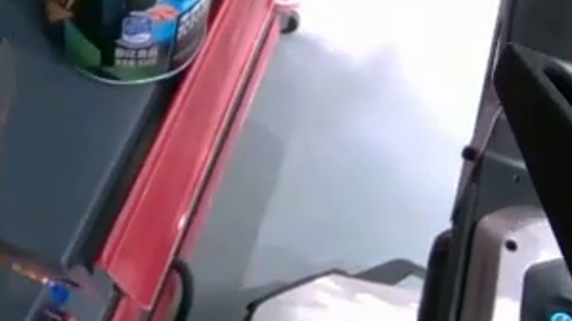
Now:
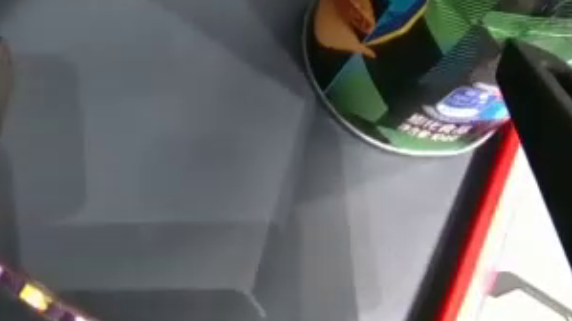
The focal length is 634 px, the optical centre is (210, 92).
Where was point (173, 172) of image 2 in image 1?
out of view
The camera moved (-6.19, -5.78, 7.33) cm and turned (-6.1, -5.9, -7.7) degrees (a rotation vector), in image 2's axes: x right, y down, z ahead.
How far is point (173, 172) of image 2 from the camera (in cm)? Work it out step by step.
In image 1: out of view, so can't triangulate
Estimated depth ~ 17.3 cm
